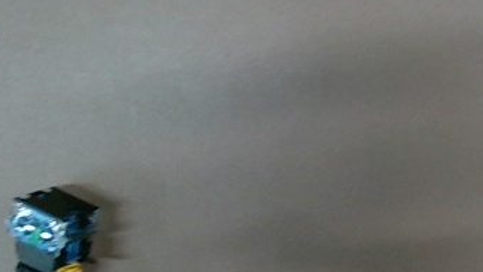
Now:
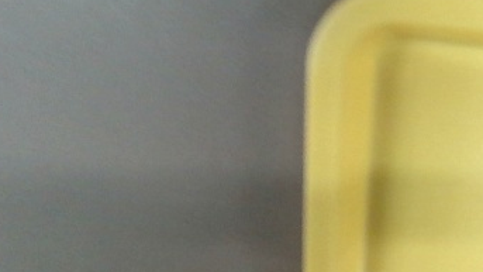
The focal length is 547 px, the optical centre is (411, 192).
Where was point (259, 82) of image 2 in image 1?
out of view
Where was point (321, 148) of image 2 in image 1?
out of view
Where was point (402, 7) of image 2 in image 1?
out of view
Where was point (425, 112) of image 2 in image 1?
out of view
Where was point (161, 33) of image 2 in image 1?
out of view
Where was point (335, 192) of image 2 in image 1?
out of view
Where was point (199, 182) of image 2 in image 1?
out of view
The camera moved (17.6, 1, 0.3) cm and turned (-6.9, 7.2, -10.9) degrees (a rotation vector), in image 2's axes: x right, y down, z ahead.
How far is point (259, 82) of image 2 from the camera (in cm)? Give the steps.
Match in image 1: out of view, so can't triangulate
Depth by eye ≈ 26.2 cm
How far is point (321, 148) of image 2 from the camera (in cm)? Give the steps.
Match in image 1: out of view, so can't triangulate
Depth by eye ≈ 24.3 cm
